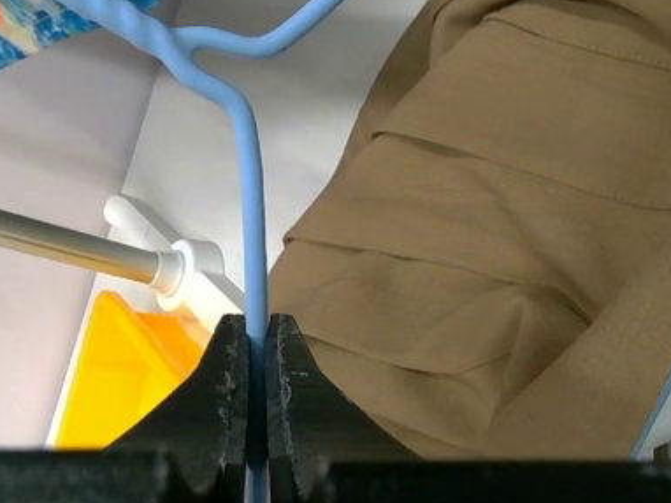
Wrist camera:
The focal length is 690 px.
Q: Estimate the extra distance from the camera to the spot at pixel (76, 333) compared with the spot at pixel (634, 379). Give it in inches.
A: 20.8
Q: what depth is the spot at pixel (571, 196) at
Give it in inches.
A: 9.0
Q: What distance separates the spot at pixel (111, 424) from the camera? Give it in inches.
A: 21.7
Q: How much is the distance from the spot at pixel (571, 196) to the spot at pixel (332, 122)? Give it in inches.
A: 8.5
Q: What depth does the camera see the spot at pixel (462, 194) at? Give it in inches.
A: 10.2
